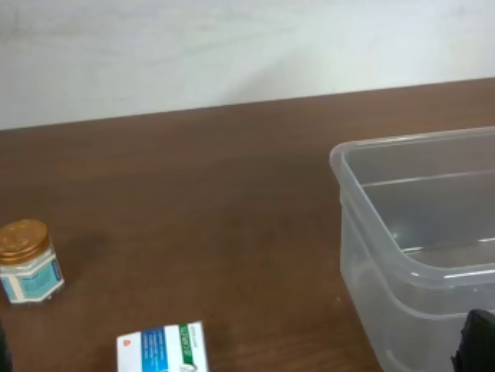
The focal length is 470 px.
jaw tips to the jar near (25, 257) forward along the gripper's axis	18.8 cm
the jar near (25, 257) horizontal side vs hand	left
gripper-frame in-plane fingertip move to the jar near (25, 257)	left 14.6 cm / down 11.9 cm
